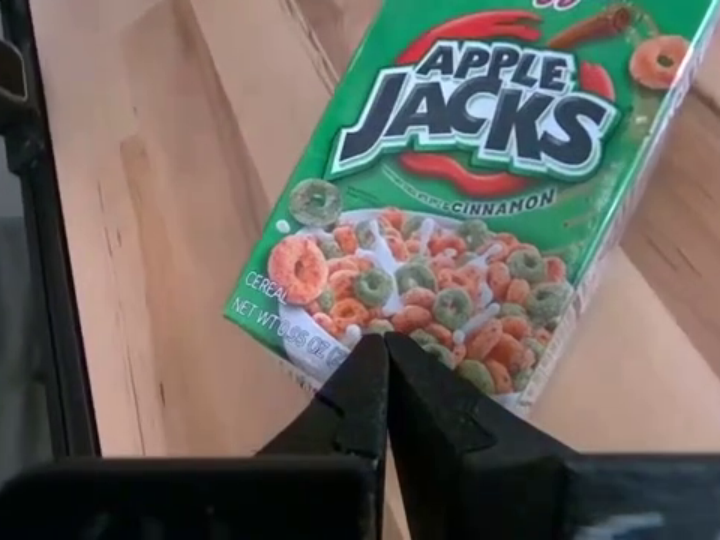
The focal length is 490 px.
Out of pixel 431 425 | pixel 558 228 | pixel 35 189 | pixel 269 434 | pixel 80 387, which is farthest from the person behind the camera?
pixel 35 189

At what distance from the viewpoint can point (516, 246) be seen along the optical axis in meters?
0.097

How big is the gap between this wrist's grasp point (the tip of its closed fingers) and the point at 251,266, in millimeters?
37

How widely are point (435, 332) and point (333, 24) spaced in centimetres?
12.8

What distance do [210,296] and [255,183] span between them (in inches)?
1.62

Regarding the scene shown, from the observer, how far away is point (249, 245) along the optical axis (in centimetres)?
15.9

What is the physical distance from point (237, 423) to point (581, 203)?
4.31 inches

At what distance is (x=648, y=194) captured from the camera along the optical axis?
0.125 meters

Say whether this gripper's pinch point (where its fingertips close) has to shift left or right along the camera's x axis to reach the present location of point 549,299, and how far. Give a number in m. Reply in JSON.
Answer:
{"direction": "right", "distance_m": 0.030}

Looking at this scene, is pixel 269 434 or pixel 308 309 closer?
pixel 308 309

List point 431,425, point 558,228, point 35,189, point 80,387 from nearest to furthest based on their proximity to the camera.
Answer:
point 431,425, point 558,228, point 80,387, point 35,189

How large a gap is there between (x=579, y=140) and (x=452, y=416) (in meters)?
0.064

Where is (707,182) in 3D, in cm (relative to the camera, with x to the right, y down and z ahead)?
(8.5, -2.2, 12.1)

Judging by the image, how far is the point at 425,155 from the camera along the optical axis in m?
0.107

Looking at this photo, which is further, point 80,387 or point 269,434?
point 80,387

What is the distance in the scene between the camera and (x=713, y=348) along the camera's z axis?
0.366 ft

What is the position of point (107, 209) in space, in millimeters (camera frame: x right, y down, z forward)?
(-98, -24, 184)

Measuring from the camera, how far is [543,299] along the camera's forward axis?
0.309 feet

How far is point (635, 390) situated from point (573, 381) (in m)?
0.013

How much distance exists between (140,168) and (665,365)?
0.181 metres

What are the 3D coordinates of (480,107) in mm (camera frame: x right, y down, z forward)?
(26, -35, 106)

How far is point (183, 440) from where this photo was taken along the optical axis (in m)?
0.147

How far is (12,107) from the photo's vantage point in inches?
8.39

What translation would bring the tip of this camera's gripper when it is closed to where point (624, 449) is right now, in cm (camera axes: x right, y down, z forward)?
(5.4, 2.2, 0.2)

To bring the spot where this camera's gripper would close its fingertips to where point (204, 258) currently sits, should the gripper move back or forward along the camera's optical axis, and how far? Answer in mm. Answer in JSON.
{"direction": "forward", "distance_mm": 53}

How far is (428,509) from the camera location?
0.072 meters

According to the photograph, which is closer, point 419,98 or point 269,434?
point 419,98
